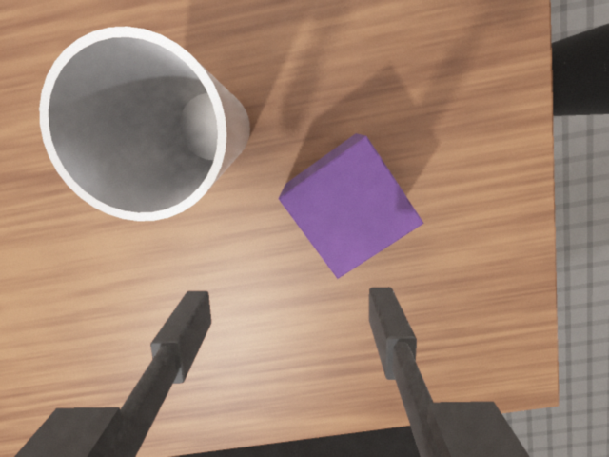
Input: Seen from my wrist camera, is the cup above or below my line, and how far?
a: up by 2.9 in
b: down by 2.9 in
Output: a: up by 2.9 in
Input: How far to the side of the end effector does the block lie?
a: left by 1.2 in
b: right by 1.2 in
Output: b: right by 1.2 in
Input: Relative to my gripper, is the cup on the left or the right?
a: left
b: right
Output: a: left
Input: Need to align with the spot at [426, 161]: what's my horizontal and vertical correction?
a: left by 3.3 in, then down by 1.9 in
b: right by 3.3 in, then down by 1.9 in
c: right by 3.3 in, then up by 1.9 in
d: left by 3.3 in, then up by 1.9 in
Output: c: right by 3.3 in, then up by 1.9 in
Input: How much left-right adjustment before the fingers are lined up with the spot at [389, 269]?
a: left by 2.5 in
b: right by 2.5 in
Output: b: right by 2.5 in
Input: Q: Based on the wrist camera image, which vertical direction must the end effector shift to point directly at the block?
a: down
b: up
Output: b: up
